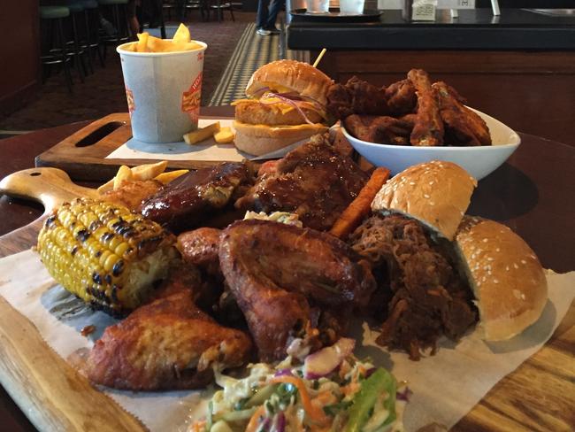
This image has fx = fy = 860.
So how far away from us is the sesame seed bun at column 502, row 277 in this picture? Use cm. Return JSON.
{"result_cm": 54.8}

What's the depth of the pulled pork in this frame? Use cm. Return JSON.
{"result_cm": 53.9}

